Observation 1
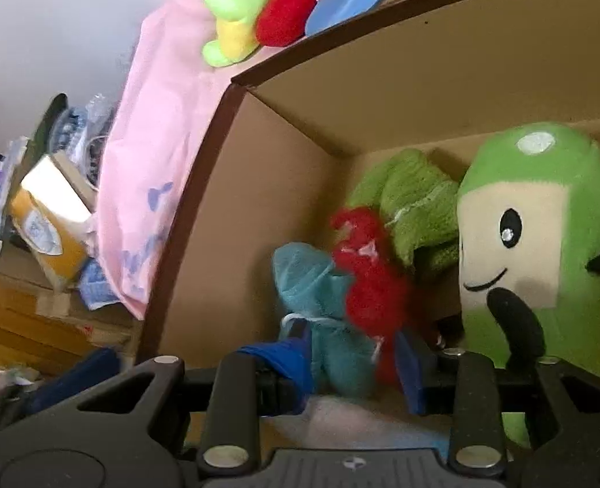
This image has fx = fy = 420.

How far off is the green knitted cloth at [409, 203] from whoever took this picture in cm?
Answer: 21.8
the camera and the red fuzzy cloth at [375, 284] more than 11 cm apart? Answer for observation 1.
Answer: Yes.
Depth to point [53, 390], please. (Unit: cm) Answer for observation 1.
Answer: 16.6
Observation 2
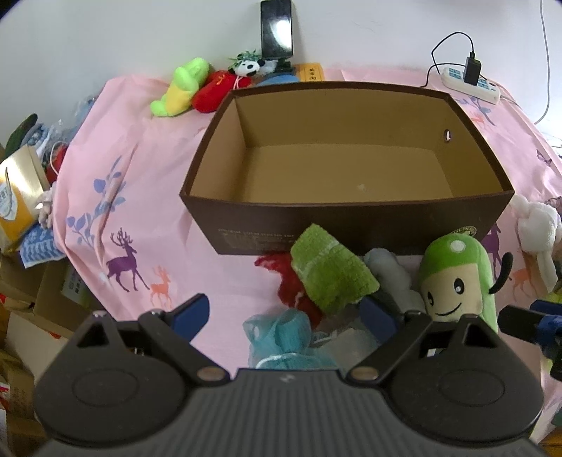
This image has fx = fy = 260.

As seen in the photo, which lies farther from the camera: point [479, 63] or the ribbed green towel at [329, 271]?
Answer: point [479, 63]
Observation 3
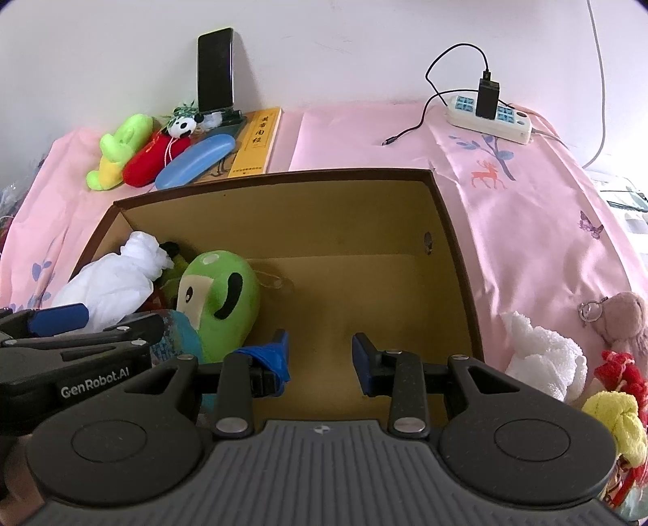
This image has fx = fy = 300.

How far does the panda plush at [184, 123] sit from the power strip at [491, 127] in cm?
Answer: 55.7
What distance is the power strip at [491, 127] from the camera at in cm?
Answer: 44.0
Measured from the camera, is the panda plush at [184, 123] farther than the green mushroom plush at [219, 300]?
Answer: Yes.
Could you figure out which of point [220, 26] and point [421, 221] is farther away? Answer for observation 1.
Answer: point [220, 26]
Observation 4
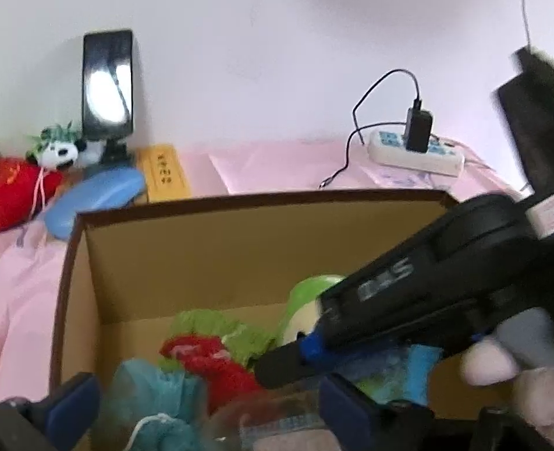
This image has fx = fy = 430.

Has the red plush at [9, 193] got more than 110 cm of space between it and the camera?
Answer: No.
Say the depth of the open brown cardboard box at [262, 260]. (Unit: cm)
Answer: 35.8
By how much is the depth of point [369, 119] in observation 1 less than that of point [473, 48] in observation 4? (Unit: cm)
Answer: 50.0
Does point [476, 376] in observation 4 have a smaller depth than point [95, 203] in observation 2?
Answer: Yes.
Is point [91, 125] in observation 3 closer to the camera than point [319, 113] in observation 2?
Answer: No.
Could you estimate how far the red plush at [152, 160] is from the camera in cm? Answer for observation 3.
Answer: 46.0
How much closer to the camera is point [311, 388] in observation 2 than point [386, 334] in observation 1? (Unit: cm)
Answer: 14.5
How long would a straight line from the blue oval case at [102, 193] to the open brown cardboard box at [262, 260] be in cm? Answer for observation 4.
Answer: 22.3
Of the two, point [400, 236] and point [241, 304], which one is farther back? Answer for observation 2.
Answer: point [241, 304]
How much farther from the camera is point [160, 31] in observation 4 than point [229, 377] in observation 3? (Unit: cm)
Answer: 50.6
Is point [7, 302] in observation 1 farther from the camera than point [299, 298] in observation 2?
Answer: Yes.
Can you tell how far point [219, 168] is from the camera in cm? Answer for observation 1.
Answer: 25.7
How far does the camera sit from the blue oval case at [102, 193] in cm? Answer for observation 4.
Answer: 46.2
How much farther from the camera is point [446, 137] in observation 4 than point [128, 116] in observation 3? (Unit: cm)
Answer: 32.6
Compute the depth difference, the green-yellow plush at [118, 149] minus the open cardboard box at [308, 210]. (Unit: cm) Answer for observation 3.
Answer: 15.8
